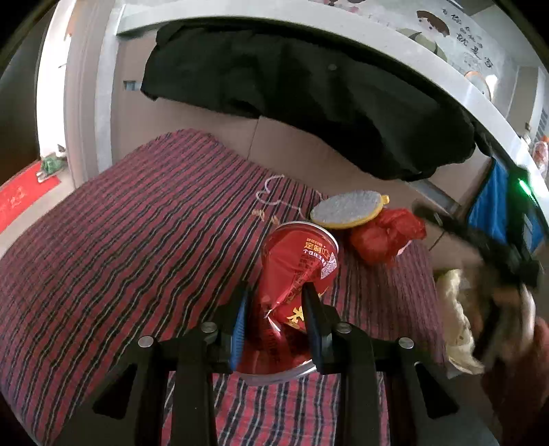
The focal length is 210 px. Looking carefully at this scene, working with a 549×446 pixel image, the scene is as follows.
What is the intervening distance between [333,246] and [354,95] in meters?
0.239

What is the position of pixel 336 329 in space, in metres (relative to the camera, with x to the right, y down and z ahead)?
(0.024, 0.038, 0.073)

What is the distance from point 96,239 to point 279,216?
23.7cm

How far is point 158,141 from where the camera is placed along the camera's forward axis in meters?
0.321

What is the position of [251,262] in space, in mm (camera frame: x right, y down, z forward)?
(-24, 32, 216)

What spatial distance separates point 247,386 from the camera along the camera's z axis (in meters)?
0.126

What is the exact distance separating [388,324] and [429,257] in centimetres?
23.7

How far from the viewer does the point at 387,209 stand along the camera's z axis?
0.258 m

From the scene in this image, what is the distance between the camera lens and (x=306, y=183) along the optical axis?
0.389m

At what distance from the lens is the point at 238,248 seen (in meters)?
0.226

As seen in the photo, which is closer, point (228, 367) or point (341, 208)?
point (228, 367)

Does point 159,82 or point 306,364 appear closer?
point 306,364

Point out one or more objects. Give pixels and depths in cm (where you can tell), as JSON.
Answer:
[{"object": "black garment", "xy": [309, 103], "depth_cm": 27.4}, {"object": "yellow-backed grey scrubber", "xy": [347, 209], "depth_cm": 26.9}, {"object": "red plaid cloth", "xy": [137, 240], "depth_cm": 18.9}, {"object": "crumpled red plastic bag", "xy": [384, 237], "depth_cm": 24.2}, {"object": "blue towel", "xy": [498, 199]}, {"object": "crushed red drink can", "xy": [299, 261], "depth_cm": 11.2}]

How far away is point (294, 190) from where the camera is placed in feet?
1.168

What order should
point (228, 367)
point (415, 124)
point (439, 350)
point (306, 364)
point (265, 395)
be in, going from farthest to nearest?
1. point (415, 124)
2. point (439, 350)
3. point (265, 395)
4. point (306, 364)
5. point (228, 367)

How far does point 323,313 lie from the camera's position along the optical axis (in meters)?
0.085

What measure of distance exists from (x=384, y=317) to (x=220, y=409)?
19.9 centimetres

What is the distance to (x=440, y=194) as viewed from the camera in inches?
12.08
